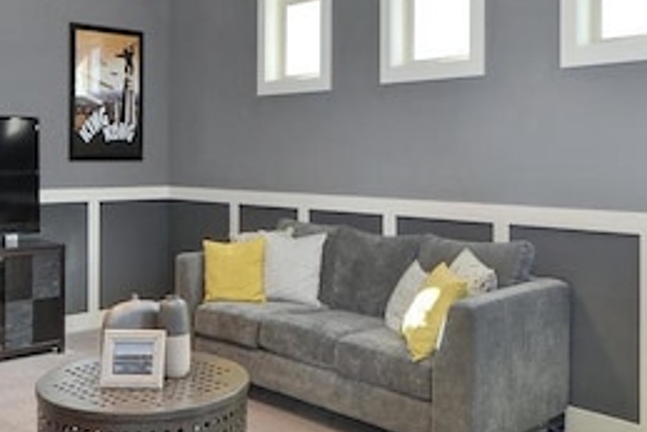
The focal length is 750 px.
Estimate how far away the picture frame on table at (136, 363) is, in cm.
290.8
